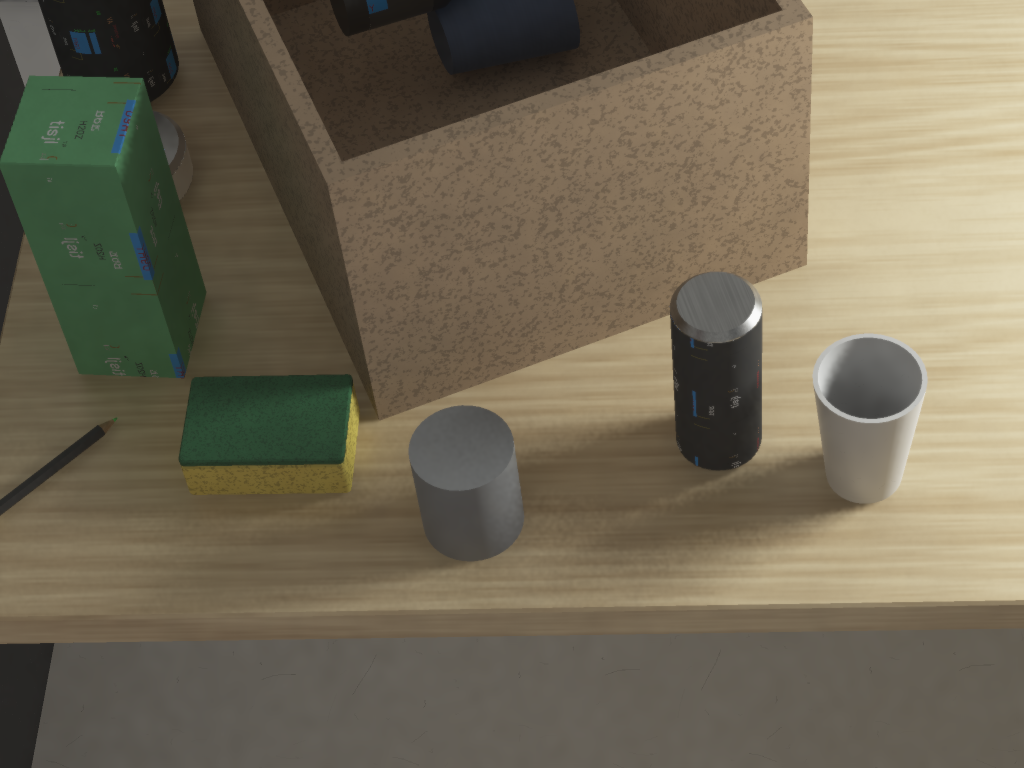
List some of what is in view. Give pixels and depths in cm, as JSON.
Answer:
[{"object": "cylinder", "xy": [467, 482], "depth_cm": 131.3}, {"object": "can", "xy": [717, 369], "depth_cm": 130.9}]

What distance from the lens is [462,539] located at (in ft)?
4.428

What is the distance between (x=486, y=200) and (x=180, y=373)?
0.266 m

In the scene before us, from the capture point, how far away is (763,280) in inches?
58.39

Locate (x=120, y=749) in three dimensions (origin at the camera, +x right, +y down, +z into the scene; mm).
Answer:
(-409, 382, 2366)

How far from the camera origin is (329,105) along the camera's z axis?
1.614 m

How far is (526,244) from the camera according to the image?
136.8 centimetres

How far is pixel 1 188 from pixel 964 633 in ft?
3.593

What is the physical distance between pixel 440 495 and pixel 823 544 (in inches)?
9.15

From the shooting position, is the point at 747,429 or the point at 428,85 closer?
the point at 747,429

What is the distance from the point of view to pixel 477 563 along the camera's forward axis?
1.366 metres

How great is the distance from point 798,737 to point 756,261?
958 millimetres

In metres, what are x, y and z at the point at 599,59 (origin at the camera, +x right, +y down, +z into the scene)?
(0.063, -0.232, 1.619)

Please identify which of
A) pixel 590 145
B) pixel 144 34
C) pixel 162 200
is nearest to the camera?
pixel 590 145

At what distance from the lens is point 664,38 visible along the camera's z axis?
157.2 cm

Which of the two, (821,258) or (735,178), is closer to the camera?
(735,178)

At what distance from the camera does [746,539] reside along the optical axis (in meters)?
1.360

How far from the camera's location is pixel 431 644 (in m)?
2.412
